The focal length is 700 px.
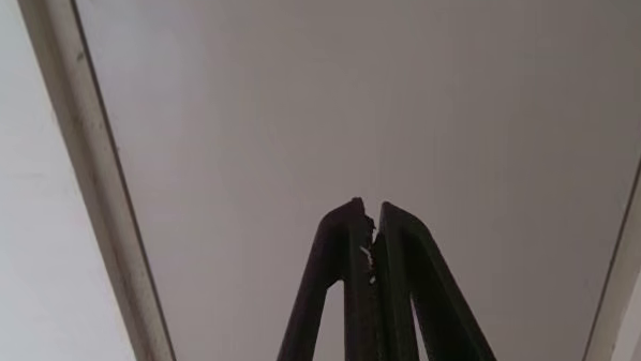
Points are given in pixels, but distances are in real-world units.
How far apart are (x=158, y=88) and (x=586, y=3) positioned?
0.369 meters

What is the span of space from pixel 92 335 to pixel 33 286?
0.090m

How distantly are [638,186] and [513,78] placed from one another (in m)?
0.184

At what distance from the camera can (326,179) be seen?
2.231 ft

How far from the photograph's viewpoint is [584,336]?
805 mm

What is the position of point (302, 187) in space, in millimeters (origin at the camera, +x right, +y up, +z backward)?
(-18, -8, -687)

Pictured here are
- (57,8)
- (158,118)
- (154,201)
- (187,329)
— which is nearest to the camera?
(57,8)

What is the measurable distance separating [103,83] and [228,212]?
17.6 centimetres

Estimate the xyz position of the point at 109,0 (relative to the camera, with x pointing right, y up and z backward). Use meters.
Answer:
(-0.174, 0.147, -0.582)

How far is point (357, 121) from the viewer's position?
25.38 inches

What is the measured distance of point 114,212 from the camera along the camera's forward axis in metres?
0.706

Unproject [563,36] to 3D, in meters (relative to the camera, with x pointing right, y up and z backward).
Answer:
(0.203, 0.120, -0.598)

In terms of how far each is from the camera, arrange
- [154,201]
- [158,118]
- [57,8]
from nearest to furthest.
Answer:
[57,8] → [158,118] → [154,201]

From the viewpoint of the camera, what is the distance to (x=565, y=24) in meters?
0.592

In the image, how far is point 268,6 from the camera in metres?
0.585

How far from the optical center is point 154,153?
666 millimetres

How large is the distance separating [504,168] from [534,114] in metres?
0.061

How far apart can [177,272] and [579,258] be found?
434 millimetres

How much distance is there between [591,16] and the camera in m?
0.588

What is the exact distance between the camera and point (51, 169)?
641 millimetres

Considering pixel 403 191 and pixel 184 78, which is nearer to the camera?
pixel 184 78

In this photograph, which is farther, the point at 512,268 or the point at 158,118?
the point at 512,268

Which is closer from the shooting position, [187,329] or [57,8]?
[57,8]
